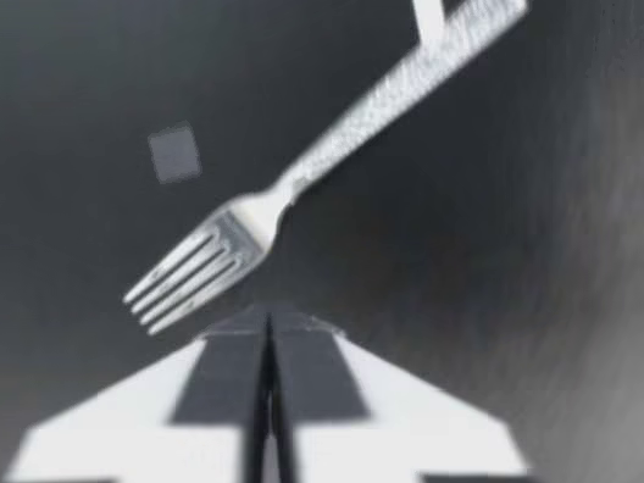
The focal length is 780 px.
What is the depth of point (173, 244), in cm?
31.4
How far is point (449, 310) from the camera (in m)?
0.289
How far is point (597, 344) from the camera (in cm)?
27.8
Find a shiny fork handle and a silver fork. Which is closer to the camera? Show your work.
Shiny fork handle: at (479, 21), depth ≈ 27.3 cm
Silver fork: at (233, 240), depth ≈ 30.4 cm
Comparison: 27.3 < 30.4
Answer: shiny fork handle
